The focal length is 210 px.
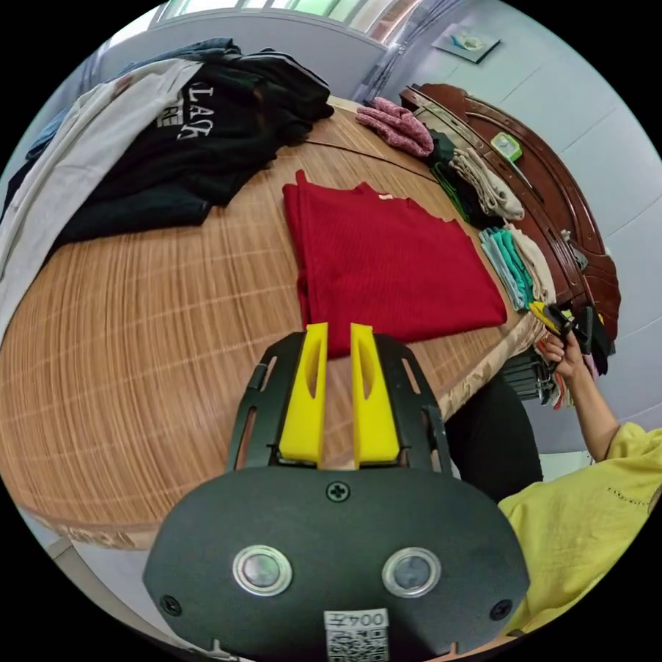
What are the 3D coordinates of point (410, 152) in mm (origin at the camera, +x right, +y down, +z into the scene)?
(453, -1043, 883)

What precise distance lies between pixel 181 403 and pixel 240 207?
0.39 m

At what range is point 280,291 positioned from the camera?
1.130ft

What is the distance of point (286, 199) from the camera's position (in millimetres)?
387

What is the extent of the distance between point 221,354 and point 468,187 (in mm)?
1273

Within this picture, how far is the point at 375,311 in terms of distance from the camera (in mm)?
353

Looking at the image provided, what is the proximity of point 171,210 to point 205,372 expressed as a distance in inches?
12.05

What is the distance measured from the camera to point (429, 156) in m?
0.89

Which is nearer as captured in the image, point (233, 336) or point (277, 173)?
point (233, 336)

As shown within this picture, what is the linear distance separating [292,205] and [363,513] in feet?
1.52

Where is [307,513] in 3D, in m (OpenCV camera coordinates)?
(-0.007, 0.048, 0.041)

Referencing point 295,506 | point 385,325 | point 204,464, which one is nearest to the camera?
point 295,506

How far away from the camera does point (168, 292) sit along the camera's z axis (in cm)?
26.9

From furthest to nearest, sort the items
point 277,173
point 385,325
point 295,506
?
point 277,173, point 385,325, point 295,506

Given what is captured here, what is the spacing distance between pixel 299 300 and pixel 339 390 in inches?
6.50

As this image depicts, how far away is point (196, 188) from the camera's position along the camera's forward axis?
0.996 feet

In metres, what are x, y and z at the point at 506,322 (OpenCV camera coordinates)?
(0.702, -0.033, 0.643)

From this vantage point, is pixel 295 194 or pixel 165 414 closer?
pixel 165 414

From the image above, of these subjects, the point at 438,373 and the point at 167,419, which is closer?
the point at 167,419

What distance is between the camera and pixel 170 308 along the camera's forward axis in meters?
0.26

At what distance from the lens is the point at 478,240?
813 mm

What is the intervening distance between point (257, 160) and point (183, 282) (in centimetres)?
36.4

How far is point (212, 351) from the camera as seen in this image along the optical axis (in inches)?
10.64
